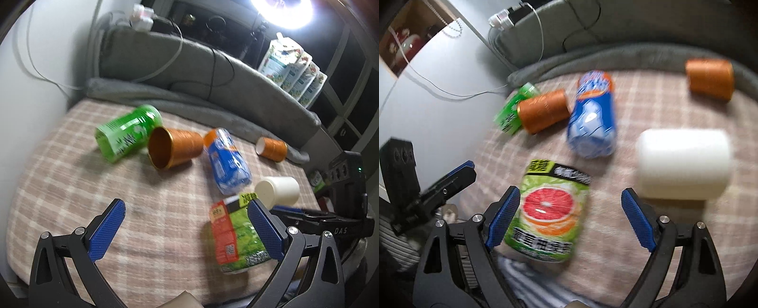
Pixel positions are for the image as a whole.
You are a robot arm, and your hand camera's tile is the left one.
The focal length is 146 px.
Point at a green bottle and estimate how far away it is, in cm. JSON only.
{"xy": [128, 135], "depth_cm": 20.6}
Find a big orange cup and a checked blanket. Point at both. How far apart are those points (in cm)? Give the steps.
Big orange cup: pixel (174, 150), depth ≈ 20.8 cm
Checked blanket: pixel (71, 185), depth ≈ 16.4 cm
Difference in the image plane ≈ 16.2 cm
Depth difference = 20.8 - 16.4 = 4.4 cm
Total distance = sqrt(difference in the image plane^2 + depth difference^2) = sqrt(16.2^2 + 4.4^2) = 16.8 cm
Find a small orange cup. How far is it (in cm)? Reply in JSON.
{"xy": [272, 149], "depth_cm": 36.2}
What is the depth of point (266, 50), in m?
0.42
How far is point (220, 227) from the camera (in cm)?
16.3
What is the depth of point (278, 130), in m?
0.44
